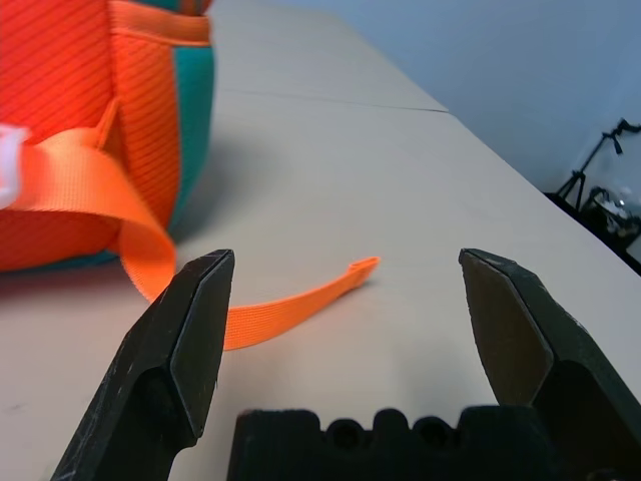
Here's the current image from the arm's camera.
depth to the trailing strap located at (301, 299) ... 188 mm
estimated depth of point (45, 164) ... 131 mm
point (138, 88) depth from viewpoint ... 152 mm
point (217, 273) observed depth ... 105 mm
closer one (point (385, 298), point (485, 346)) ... point (485, 346)
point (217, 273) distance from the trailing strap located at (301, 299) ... 88 mm
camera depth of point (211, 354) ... 99 mm
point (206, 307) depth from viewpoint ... 95 mm
